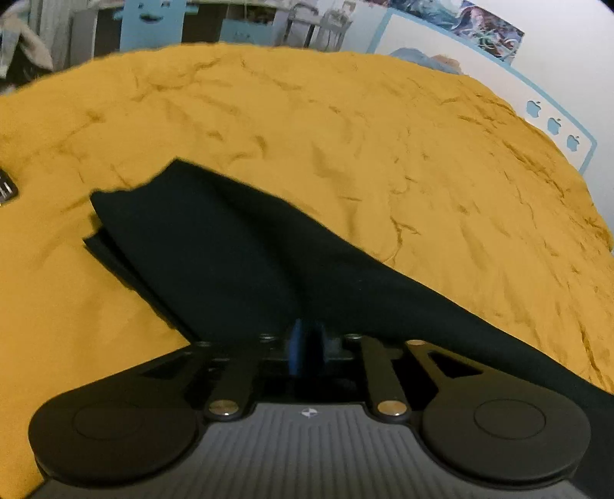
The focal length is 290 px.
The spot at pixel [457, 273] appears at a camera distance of 25.8 cm.
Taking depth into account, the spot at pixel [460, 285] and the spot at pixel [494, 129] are 110.7 cm apart.
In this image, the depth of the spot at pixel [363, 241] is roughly 24.7 cm.
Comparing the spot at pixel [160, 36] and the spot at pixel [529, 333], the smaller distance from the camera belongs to the spot at pixel [529, 333].
